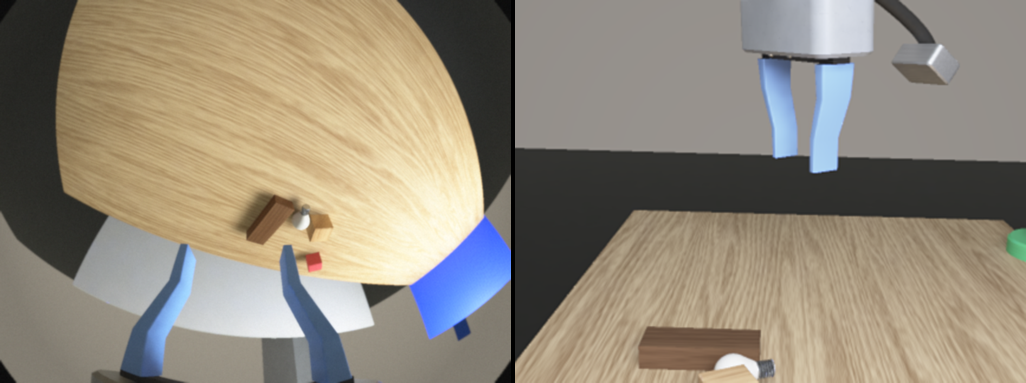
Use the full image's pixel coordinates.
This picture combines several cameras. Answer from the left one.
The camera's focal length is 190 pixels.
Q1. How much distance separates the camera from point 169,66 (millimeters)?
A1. 170mm

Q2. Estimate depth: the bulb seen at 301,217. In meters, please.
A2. 0.289m

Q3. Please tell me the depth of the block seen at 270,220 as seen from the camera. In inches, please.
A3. 11.5in

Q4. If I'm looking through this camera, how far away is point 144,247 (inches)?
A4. 23.8in

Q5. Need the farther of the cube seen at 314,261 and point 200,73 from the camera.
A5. the cube seen at 314,261

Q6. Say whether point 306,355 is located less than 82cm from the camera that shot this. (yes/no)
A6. no

